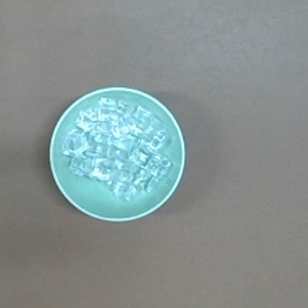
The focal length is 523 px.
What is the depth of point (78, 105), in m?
0.521
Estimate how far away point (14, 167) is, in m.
0.575
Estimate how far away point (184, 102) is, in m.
0.560
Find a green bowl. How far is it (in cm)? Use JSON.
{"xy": [117, 158], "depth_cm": 54.8}
